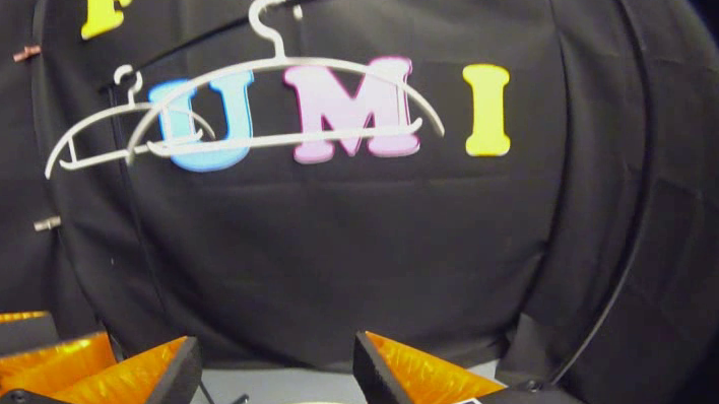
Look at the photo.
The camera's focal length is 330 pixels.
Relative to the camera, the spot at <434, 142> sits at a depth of 0.883 m.
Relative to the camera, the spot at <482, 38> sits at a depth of 0.815 m.
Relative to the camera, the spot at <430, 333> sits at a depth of 1.126 m.
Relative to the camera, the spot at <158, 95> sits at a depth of 0.753 m.
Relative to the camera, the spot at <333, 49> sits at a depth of 0.785 m.
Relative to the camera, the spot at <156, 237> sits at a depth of 0.888 m.
